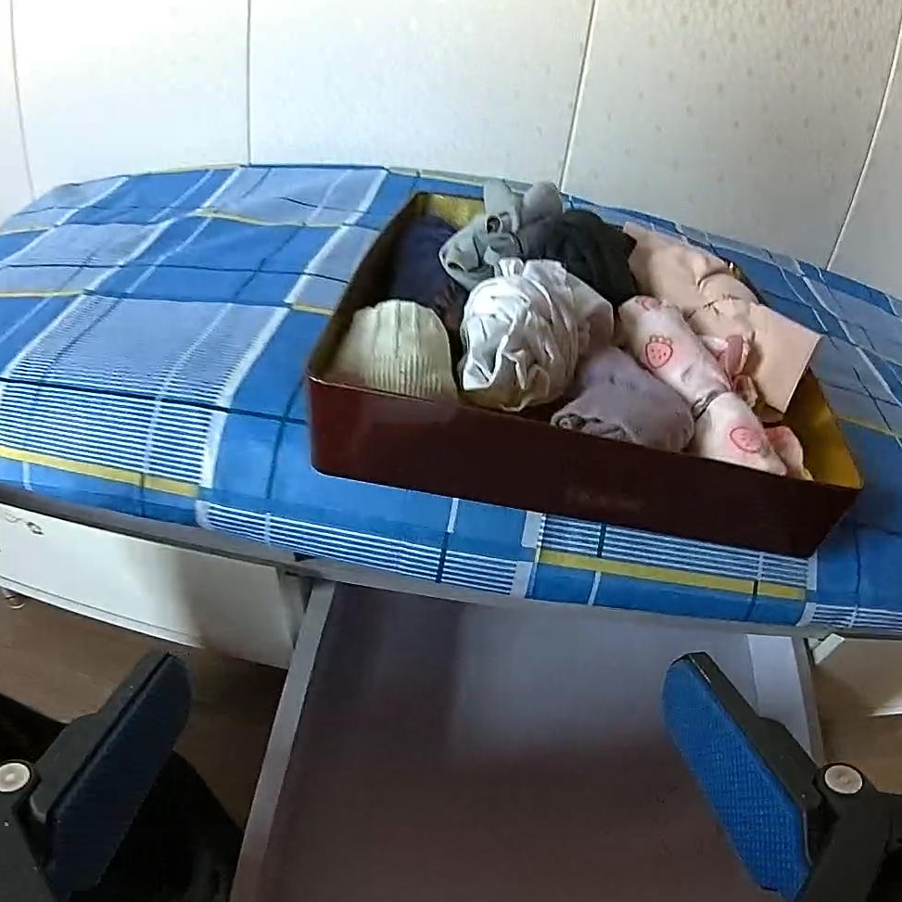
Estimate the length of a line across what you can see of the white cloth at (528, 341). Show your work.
True size ≈ 6.8 cm
Edges: (471, 290), (570, 379)
Size in pixels = √((570 - 471)² + (379 - 290)²) = 133 px
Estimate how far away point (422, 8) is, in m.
0.478
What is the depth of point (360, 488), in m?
0.275
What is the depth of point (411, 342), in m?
0.254
